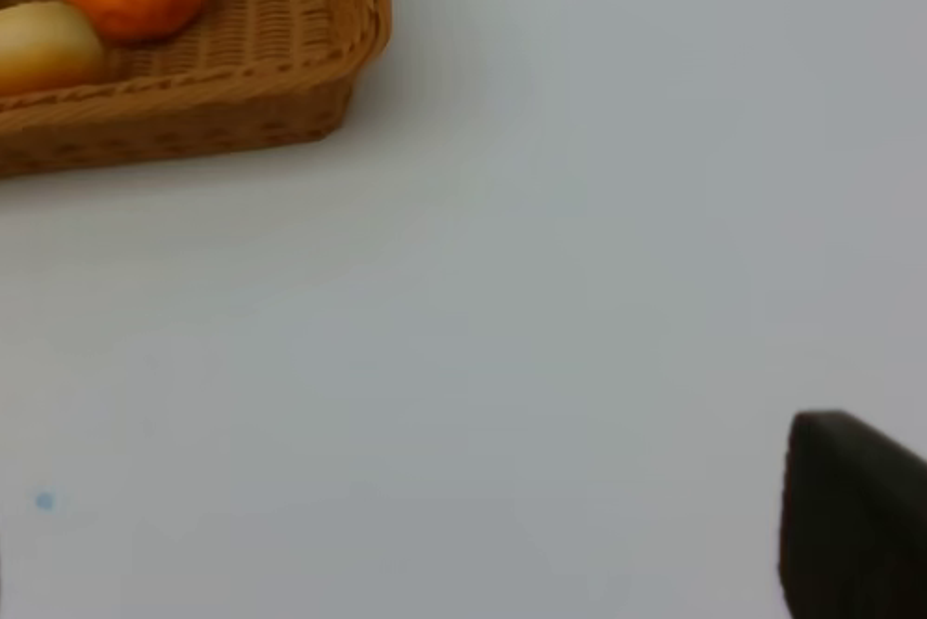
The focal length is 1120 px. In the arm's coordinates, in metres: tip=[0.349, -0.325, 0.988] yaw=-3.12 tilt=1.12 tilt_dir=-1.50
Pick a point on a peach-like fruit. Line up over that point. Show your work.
Peach-like fruit: at (28, 45)
Spot straight below the gripper: below the picture
Gap right in the picture ≈ -0.167 m
Gap up in the picture ≈ 0.329 m
Picture right, in the arm's axes = (cos(yaw), sin(yaw)) = (cos(-3.12), sin(-3.12)) = (-1.000, -0.022)
Picture up, in the arm's axes = (-sin(yaw), cos(yaw)) = (0.022, -1.000)
Move = gap right * picture right + gap up * picture up = -0.167 * (-1.000, -0.022) + 0.329 * (0.022, -1.000) = (0.174, -0.325) m
Target = tip + move = (0.349, -0.325) + (0.174, -0.325) = (0.523, -0.650) m
Distance to move = sqrt(0.174^2 + (-0.325)^2) = 0.369 m
Lined up before the move (within 0.02 m)? 0.369 >= 0.02, so no
